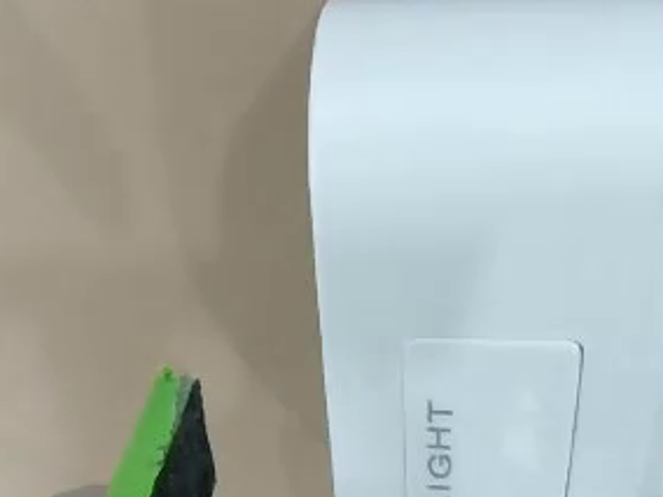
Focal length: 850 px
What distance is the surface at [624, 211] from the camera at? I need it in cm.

I'd estimate 8.3 centimeters.

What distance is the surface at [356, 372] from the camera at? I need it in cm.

I'd estimate 9.6 centimeters.

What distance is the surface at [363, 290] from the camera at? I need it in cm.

I'd estimate 9.1 centimeters.

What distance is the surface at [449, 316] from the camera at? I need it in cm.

I'd estimate 9.1 centimeters.

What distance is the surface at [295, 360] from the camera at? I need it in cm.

I'd estimate 18.4 centimeters.

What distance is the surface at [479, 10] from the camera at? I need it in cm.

I'd estimate 8.5 centimeters.

